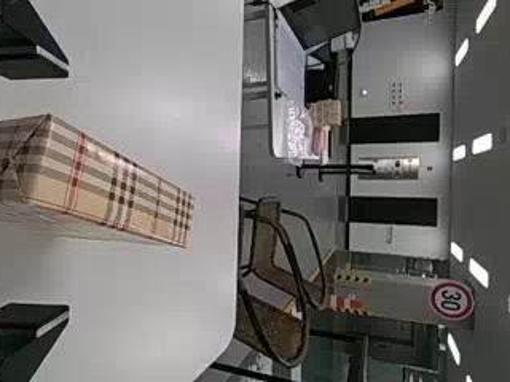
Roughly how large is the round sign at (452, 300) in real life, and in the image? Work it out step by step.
True size ≈ 44.8 cm
Edges: (452, 282), (452, 319)
Size in the image = 319 - 282 = 37 px
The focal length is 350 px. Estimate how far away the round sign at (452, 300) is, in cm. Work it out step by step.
Distance = focal length × true size / size in the image = 350 × 44.8 / 37 = 423.8 cm
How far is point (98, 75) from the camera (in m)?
0.28
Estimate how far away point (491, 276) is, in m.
5.54
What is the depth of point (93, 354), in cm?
27.5
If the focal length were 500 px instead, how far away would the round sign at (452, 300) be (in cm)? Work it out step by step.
Distance = focal length × true size / size in the image = 500 × 44.8 / 37 = 605.4 cm
